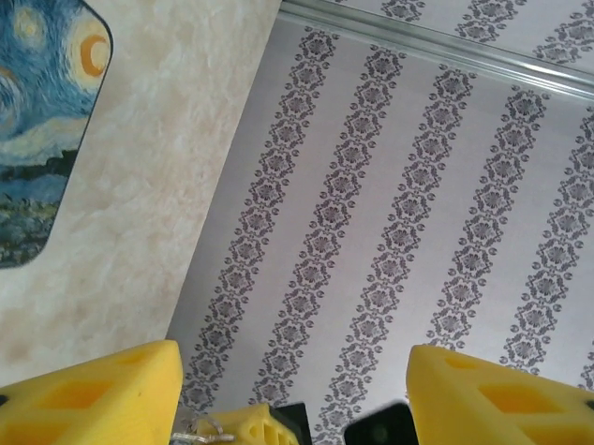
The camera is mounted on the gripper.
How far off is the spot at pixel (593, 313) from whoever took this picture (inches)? About 25.4 inches from the camera.
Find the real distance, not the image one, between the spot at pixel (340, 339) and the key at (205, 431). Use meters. Roughly 0.573 meters in a straight line.
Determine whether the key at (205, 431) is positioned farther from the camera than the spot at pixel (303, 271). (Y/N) N.
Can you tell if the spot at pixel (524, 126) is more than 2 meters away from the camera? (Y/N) N.
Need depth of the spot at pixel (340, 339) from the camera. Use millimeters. Approximately 683 millimeters.
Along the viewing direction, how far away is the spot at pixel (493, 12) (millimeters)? 583 millimeters, roughly.
